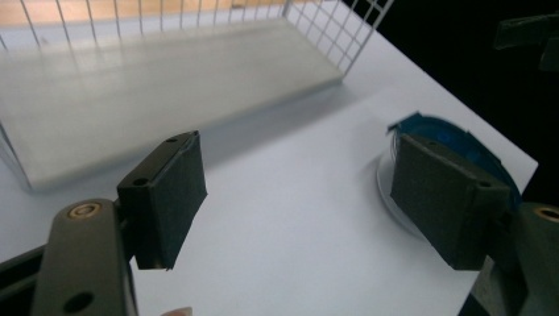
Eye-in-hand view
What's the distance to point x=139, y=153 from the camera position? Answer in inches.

10.0 inches

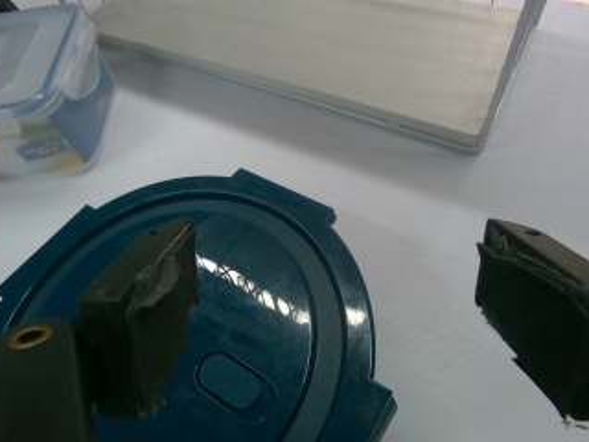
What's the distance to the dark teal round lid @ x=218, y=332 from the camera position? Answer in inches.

5.6 inches

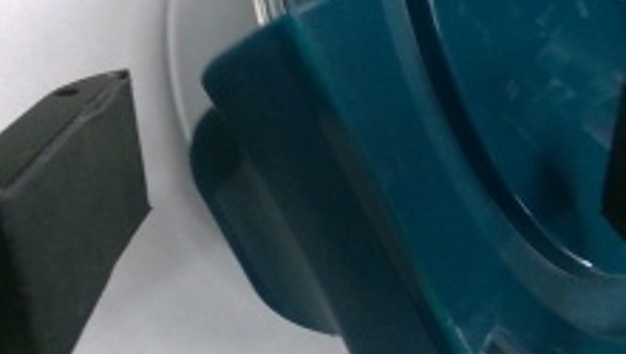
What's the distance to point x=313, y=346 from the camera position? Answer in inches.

6.0 inches

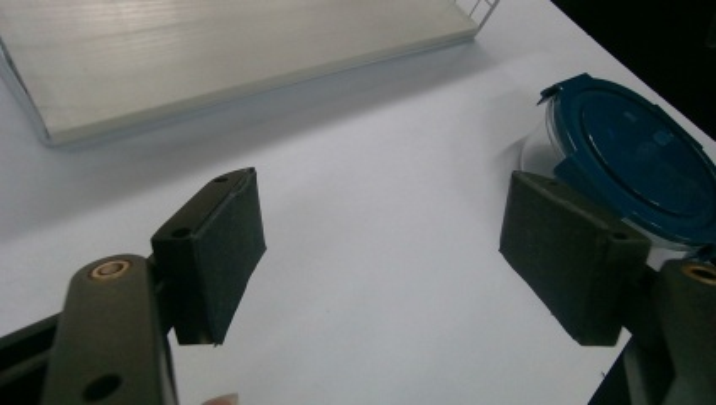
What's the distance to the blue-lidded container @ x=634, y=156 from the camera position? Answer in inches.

10.1 inches

